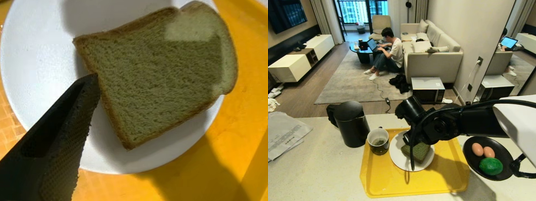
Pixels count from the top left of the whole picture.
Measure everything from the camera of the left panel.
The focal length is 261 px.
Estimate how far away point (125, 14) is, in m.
0.218
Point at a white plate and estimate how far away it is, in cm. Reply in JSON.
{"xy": [35, 55], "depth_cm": 20.3}
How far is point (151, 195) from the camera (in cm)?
26.6
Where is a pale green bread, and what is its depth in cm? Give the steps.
Location: (158, 74)
Edge pixels: (142, 17), (189, 119)
Span in the image = sqrt((189 - 142)^2 + (119 - 17)^2) = 112 px
True span ≈ 9.2 cm
Depth = focal length * true span / span in the image = 261 * 9.2 / 112 = 21.4 cm
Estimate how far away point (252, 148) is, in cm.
29.6
